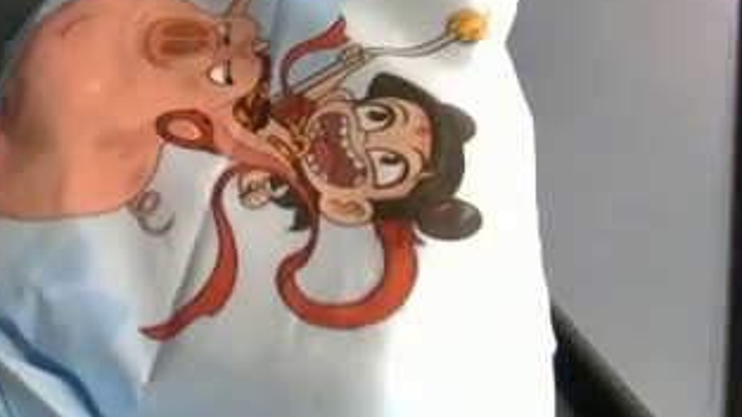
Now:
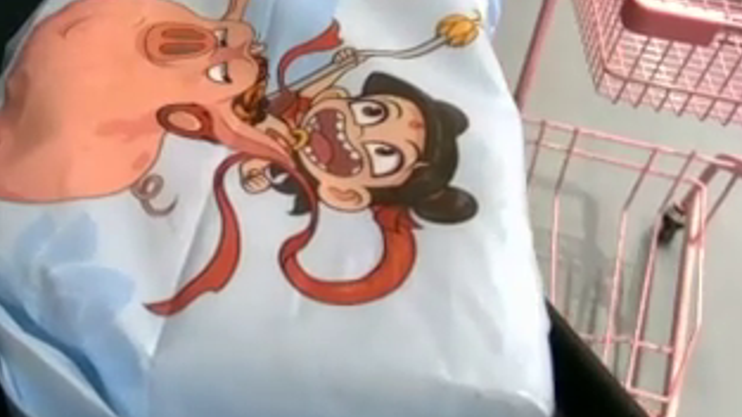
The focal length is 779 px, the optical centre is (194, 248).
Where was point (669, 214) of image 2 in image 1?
out of view
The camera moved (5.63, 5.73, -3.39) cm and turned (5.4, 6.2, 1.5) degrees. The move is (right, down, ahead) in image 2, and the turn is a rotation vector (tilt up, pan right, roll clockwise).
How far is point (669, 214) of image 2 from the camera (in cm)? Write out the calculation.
Same point in image 1: out of view, so can't triangulate
Estimated depth ~ 152.4 cm
